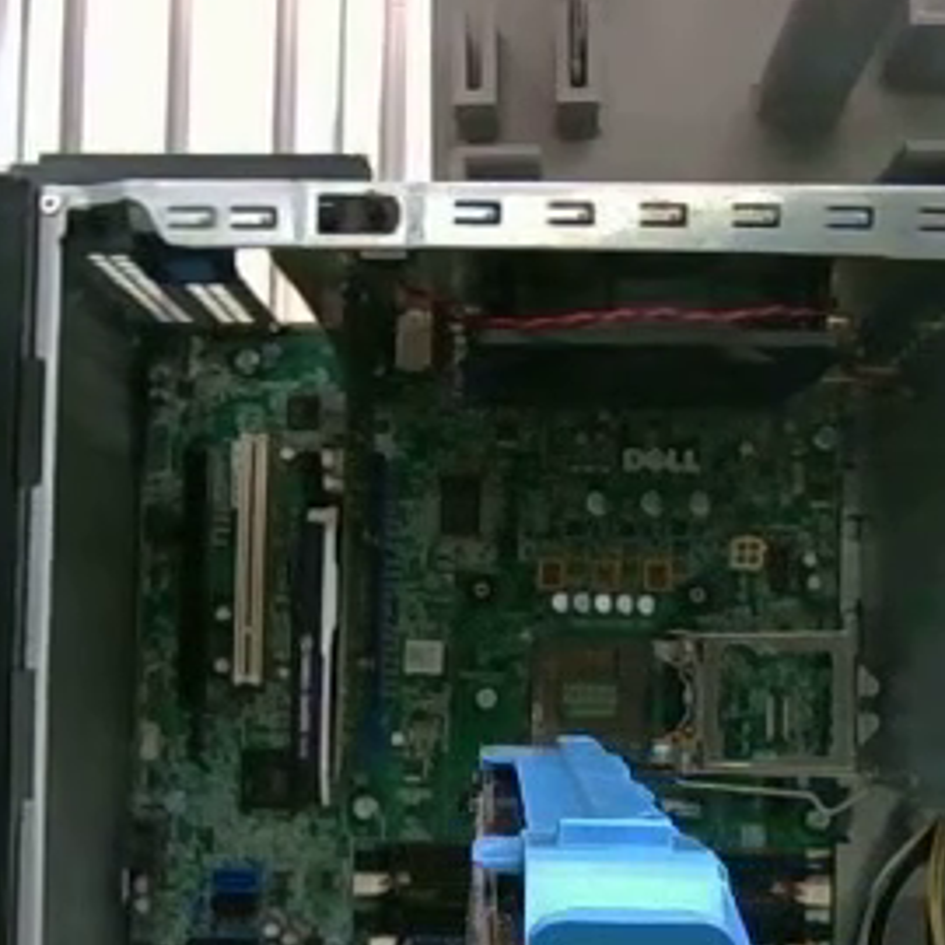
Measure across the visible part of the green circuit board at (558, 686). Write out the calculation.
Actual size ≈ 23.9 cm
Opposite edges: (142, 678), (831, 692)
Apparent size = √((831 - 142)² + (692 - 678)²) = 689 px
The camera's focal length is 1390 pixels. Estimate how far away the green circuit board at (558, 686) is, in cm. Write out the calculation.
Distance from the camera = focal length · actual size / apparent size = 1390 · 23.9 / 689 = 48.2 cm
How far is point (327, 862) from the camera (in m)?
0.484
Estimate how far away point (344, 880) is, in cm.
48.3
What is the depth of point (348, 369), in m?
0.477
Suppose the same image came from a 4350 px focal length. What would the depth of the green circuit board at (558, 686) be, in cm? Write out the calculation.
Distance from the camera = focal length · actual size / apparent size = 4350 · 23.9 / 689 = 150.9 cm
